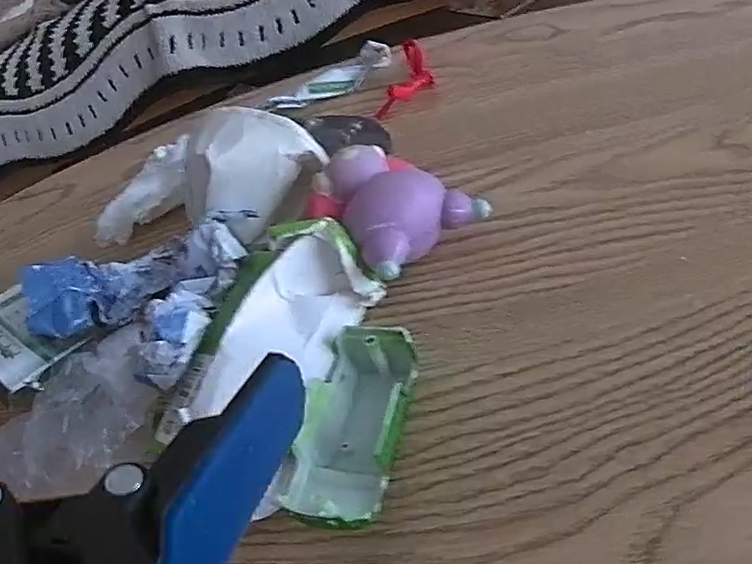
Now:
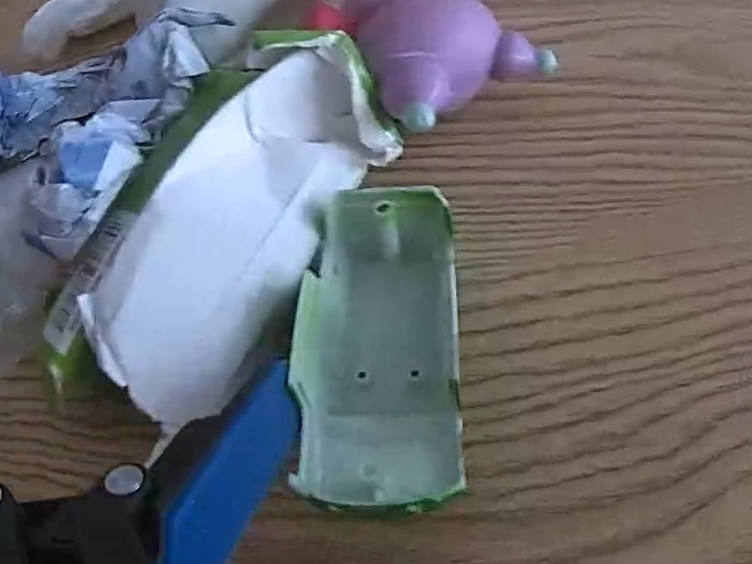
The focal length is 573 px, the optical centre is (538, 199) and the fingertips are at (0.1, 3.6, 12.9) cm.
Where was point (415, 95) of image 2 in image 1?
[384, 255]
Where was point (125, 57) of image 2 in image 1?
[186, 249]
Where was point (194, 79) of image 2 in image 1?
[236, 261]
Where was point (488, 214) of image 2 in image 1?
[450, 328]
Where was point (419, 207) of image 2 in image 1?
[393, 340]
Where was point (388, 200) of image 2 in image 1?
[373, 335]
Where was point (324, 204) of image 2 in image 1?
[335, 335]
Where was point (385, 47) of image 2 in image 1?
[362, 223]
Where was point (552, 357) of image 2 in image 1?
[496, 419]
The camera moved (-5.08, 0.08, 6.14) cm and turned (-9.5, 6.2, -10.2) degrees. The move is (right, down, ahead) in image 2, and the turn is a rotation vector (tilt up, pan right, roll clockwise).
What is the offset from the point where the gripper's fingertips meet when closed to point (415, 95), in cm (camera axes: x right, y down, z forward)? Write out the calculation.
Match in image 1: (384, 255)
Lens distortion: small
Without the rotation = (384, 255) rotated by (9.5, -6.2, 10.2) degrees = (316, 126)
Disparity in x = 316 − 415 = -99 px
Pixels from centre = 316 − 538 = -222 px
Depth = (focal length × move right − pixels from centre × move ahead) ÷ disparity = (573 × (-5.08) − (-222) × 6.14) ÷ (-99) = (-2910.84 − (-1363.08)) ÷ (-99) = -1547.76 ÷ (-99) = 15.6 cm
Right of the camera = (x − centre x) × depth ÷ focal length = (415 − 538) × 15.6 ÷ 573 = -3.3 cm
Down from the camera = (y − centre y) × depth ÷ focal length = (95 − 199) × 15.6 ÷ 573 = -2.8 cm
Offset = (right, down, depth) − fingertips = (-3.3, -2.8, 15.6) − (0.1, 3.6, 12.9) = (-3.4, -6.4, 2.7) cm
Between the fingers? no
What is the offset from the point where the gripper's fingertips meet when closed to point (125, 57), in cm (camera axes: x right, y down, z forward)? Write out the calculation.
Match in image 1: (186, 249)
Lens distortion: too large to triangulate
Estimated depth ≈ 13.8 cm
Right of the camera ≈ -12.7 cm
Down from the camera ≈ -4.4 cm
Offset = (right, down, depth) − fingertips = (-12.7, -4.4, 13.8) − (0.1, 3.6, 12.9) = (-12.8, -8.0, 0.9) cm
Between the fingers? no
